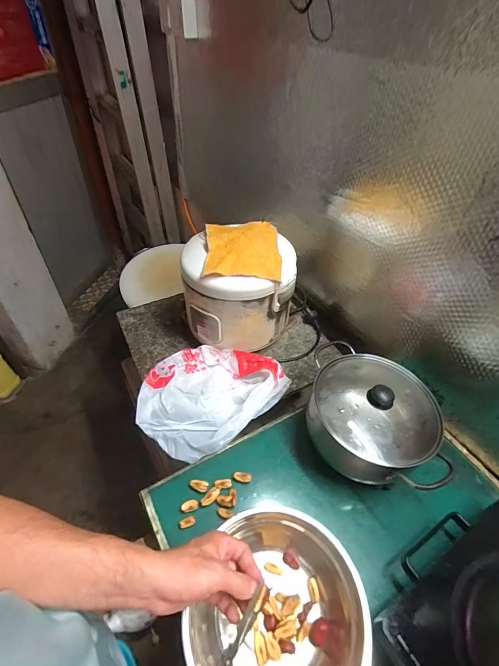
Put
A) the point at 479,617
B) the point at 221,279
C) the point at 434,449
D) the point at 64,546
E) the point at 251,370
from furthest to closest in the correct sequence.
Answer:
the point at 251,370
the point at 221,279
the point at 434,449
the point at 479,617
the point at 64,546

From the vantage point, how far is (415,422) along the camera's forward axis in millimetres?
556

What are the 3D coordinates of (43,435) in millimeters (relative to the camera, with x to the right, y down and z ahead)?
(-984, 490, 1584)

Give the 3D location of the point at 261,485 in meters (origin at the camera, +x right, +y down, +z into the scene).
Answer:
(0.021, 0.273, 0.591)

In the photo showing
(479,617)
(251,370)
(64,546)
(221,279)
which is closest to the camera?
(64,546)

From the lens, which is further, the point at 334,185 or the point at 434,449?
the point at 334,185

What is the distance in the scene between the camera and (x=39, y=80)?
1446 millimetres

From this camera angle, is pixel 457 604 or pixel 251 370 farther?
pixel 251 370

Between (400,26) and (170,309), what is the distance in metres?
0.757

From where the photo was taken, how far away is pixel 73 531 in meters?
0.350

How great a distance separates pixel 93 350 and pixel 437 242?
5.826 feet

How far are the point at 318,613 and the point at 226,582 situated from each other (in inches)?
8.45

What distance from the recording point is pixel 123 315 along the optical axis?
3.056 ft

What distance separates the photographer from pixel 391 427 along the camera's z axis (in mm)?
543

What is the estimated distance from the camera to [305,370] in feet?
2.655

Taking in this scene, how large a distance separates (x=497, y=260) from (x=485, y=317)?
101 mm

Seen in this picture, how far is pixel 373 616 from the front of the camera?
46.9 centimetres

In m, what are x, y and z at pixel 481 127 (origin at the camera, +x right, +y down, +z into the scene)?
(0.335, -0.297, 0.478)

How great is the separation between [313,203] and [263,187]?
55.6 cm

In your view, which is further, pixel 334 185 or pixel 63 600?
pixel 334 185

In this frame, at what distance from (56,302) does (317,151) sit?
1.517 meters

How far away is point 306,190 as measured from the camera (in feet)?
2.755

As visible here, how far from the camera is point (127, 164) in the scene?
1577 millimetres
